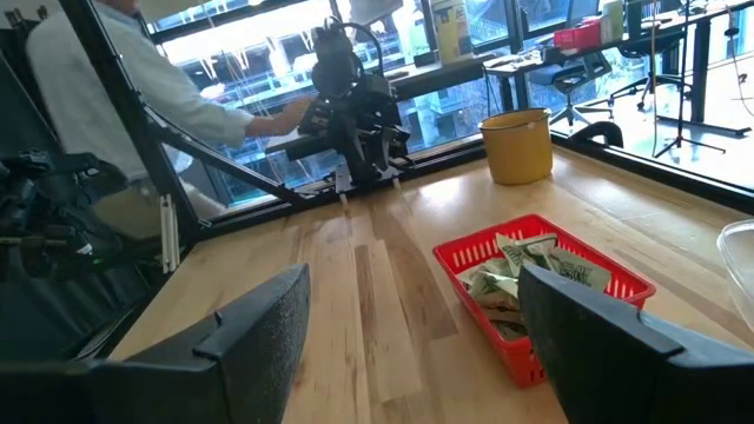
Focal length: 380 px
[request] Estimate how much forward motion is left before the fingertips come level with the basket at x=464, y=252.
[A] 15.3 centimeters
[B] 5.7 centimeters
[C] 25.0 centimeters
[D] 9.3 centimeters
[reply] C
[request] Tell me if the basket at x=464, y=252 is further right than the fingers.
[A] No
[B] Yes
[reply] B
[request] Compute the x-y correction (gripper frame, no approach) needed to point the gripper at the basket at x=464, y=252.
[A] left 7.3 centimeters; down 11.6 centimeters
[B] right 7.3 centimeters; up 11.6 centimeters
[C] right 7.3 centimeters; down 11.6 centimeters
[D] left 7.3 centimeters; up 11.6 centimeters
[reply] C
